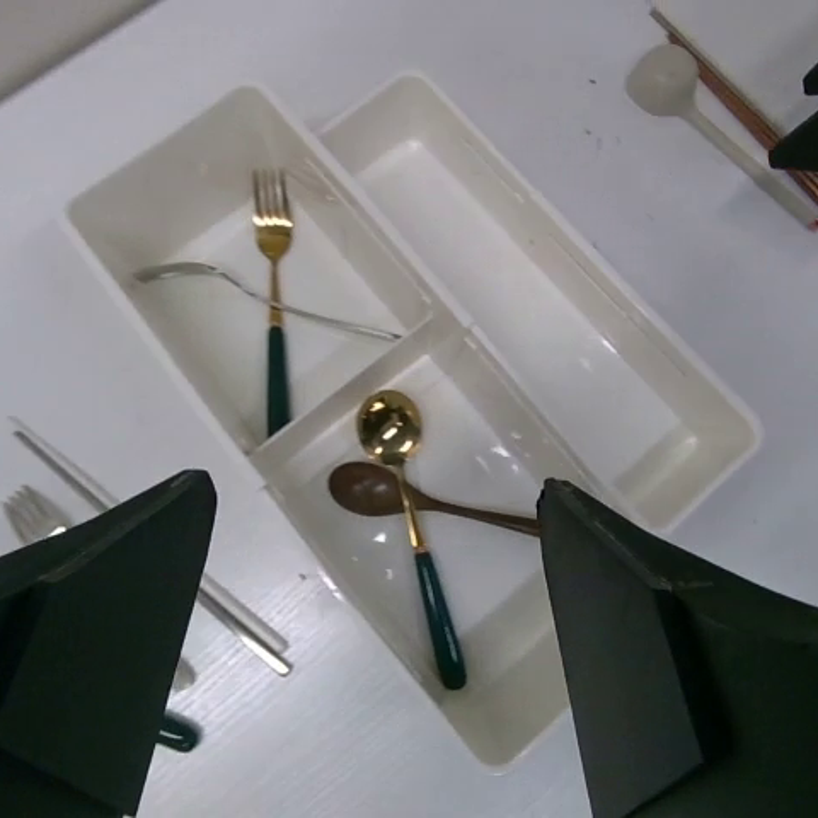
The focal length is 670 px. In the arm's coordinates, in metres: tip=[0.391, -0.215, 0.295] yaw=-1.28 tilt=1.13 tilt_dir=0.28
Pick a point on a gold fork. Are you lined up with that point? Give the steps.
Gold fork: at (271, 220)
Where the gripper would land if lowered vertically: (379, 549)
Error right in the image ≈ -0.076 m
Error up in the image ≈ 0.219 m
Image right, in the arm's axes = (cos(yaw), sin(yaw)) = (cos(-1.28), sin(-1.28)) = (0.287, -0.958)
Image up, in the arm's axes = (-sin(yaw), cos(yaw)) = (0.958, 0.287)
Move = error right * image right + error up * image up = -0.076 * (0.287, -0.958) + 0.219 * (0.958, 0.287) = (0.188, 0.136) m
Target = tip + move = (0.391, -0.215) + (0.188, 0.136) = (0.579, -0.079) m
Distance to move = sqrt(0.188^2 + 0.136^2) = 0.232 m
Lined up (within 0.02 m)? 0.232 >= 0.02, so no
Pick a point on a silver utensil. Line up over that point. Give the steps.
Silver utensil: at (222, 605)
Where the gripper would land if lowered vertically: (379, 549)
Error right in the image ≈ -0.097 m
Error up in the image ≈ -0.035 m
Image right, in the arm's axes = (cos(yaw), sin(yaw)) = (cos(-1.28), sin(-1.28)) = (0.287, -0.958)
Image up, in the arm's axes = (-sin(yaw), cos(yaw)) = (0.958, 0.287)
Move = error right * image right + error up * image up = -0.097 * (0.287, -0.958) + (-0.035) * (0.958, 0.287) = (-0.061, 0.083) m
Target = tip + move = (0.391, -0.215) + (-0.061, 0.083) = (0.330, -0.132) m
Distance to move = sqrt((-0.061)^2 + 0.083^2) = 0.103 m
Already lined up (within 0.02 m)? 0.103 >= 0.02, so no
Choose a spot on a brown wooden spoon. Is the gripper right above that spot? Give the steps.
Brown wooden spoon: at (362, 486)
Where the gripper would land if lowered vertically: (379, 549)
Error right in the image ≈ -0.012 m
Error up in the image ≈ 0.038 m
Image right, in the arm's axes = (cos(yaw), sin(yaw)) = (cos(-1.28), sin(-1.28)) = (0.287, -0.958)
Image up, in the arm's axes = (-sin(yaw), cos(yaw)) = (0.958, 0.287)
Move = error right * image right + error up * image up = -0.012 * (0.287, -0.958) + 0.038 * (0.958, 0.287) = (0.033, 0.022) m
Target = tip + move = (0.391, -0.215) + (0.033, 0.022) = (0.424, -0.193) m
Distance to move = sqrt(0.033^2 + 0.022^2) = 0.040 m
Lined up (within 0.02 m)? 0.040 >= 0.02, so no
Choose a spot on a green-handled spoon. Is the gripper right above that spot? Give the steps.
Green-handled spoon: at (389, 418)
Where the gripper would land if lowered vertically: (379, 549)
Error right in the image ≈ 0.005 m
Error up in the image ≈ 0.077 m
Image right, in the arm's axes = (cos(yaw), sin(yaw)) = (cos(-1.28), sin(-1.28)) = (0.287, -0.958)
Image up, in the arm's axes = (-sin(yaw), cos(yaw)) = (0.958, 0.287)
Move = error right * image right + error up * image up = 0.005 * (0.287, -0.958) + 0.077 * (0.958, 0.287) = (0.075, 0.017) m
Target = tip + move = (0.391, -0.215) + (0.075, 0.017) = (0.466, -0.198) m
Distance to move = sqrt(0.075^2 + 0.017^2) = 0.077 m
Lined up (within 0.02 m)? 0.077 >= 0.02, so no
